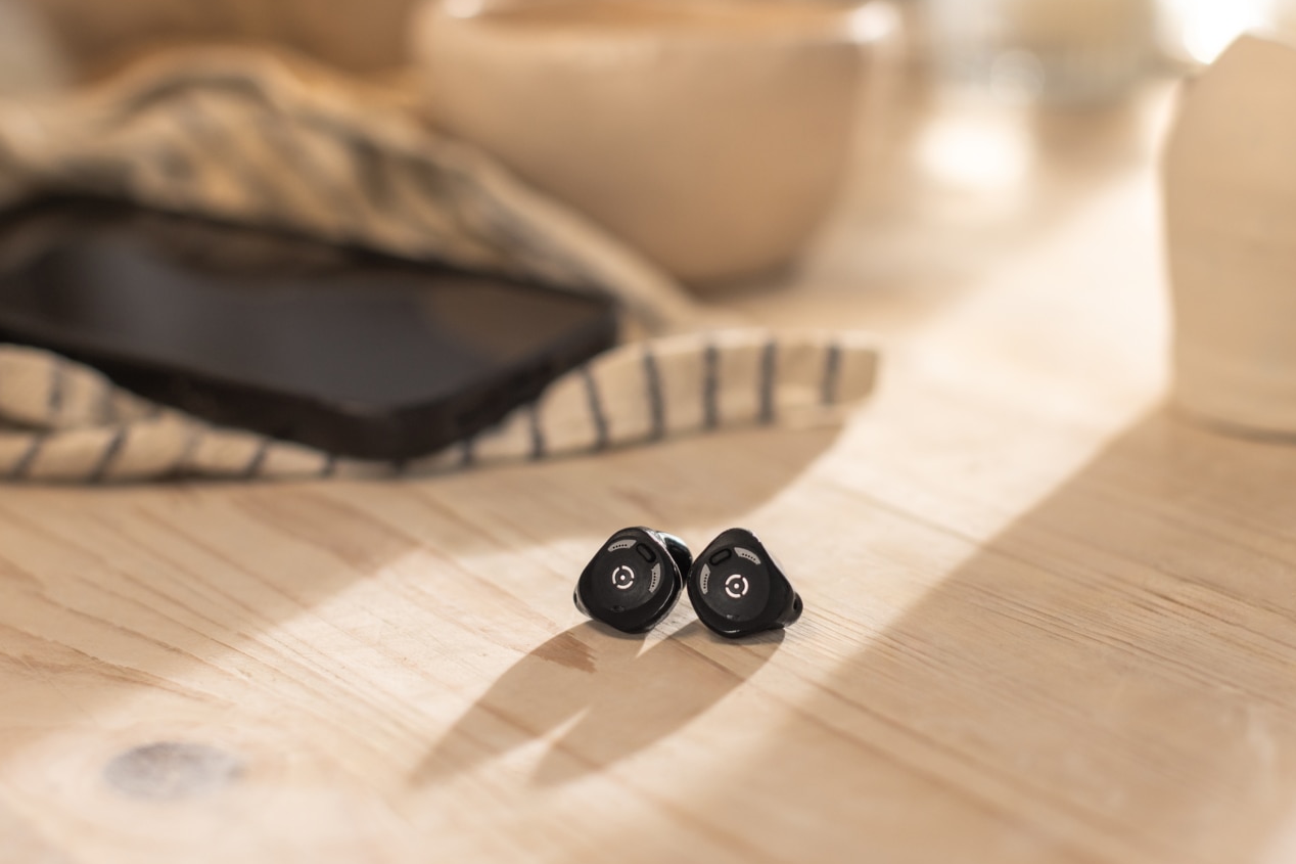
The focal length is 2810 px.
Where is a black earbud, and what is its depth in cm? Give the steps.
Position in the image: (634, 580)
Edges: (585, 614), (685, 541)
Span in the image = √((685 - 585)² + (614 - 541)²) = 124 px
Real span ≈ 2.2 cm
Depth = focal length × real span / span in the image = 2810 × 2.2 / 124 = 49.9 cm
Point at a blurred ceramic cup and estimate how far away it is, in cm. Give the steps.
Position in the image: (661, 106)
Edges: (418, 55), (849, 150)
Span in the image = √((849 - 418)² + (150 - 55)²) = 441 px
Real span ≈ 10.6 cm
Depth = focal length × real span / span in the image = 2810 × 10.6 / 441 = 67.5 cm
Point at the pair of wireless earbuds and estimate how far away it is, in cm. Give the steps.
Position in the image: (704, 580)
Edges: (576, 578), (800, 596)
Span in the image = √((800 - 576)² + (596 - 578)²) = 225 px
Real span ≈ 4.1 cm
Depth = focal length × real span / span in the image = 2810 × 4.1 / 225 = 51.2 cm
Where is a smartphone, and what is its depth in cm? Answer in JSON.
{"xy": [271, 323], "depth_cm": 60.5}
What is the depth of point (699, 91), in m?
0.657
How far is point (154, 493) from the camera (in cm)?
57.5
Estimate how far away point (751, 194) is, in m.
0.674
